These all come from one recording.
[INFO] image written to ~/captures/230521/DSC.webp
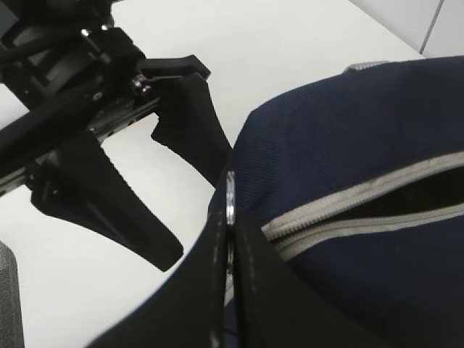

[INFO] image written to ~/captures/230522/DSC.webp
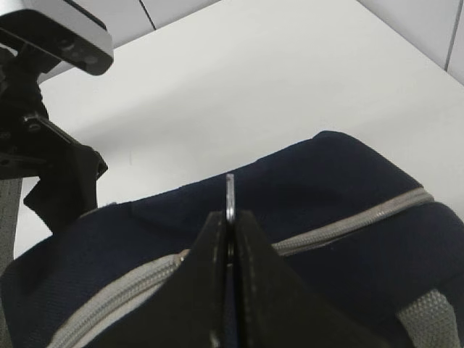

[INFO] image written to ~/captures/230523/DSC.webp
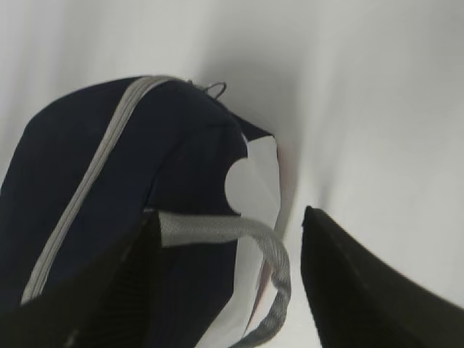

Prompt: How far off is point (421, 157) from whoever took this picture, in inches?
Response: Point (421, 157) lies at roughly 12.3 in from the camera.

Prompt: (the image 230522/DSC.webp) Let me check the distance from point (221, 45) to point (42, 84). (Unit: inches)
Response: The 3D distance between point (221, 45) and point (42, 84) comes to 15.4 in.

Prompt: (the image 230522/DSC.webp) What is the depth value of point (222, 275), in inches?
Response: Point (222, 275) has a depth from the camera of 3.2 in.

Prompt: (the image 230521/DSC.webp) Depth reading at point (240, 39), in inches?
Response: The distance between the lens and point (240, 39) is 23.6 in.

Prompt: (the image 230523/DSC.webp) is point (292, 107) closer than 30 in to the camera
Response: Yes.

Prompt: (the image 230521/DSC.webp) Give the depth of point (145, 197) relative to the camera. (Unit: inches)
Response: From the lens, point (145, 197) is about 16.6 in away.

